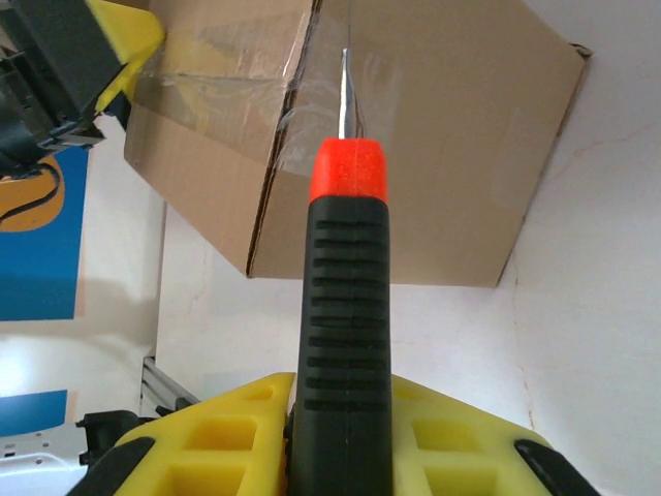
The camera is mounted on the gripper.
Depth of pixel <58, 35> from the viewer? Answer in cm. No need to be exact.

around 21 centimetres

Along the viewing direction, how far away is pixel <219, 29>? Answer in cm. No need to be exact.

around 17 centimetres

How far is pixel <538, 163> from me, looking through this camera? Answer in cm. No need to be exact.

around 22 centimetres

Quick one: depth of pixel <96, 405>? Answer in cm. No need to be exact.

around 74 centimetres

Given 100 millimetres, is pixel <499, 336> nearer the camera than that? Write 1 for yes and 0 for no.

0

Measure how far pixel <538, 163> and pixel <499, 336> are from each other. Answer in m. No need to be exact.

around 0.10 metres

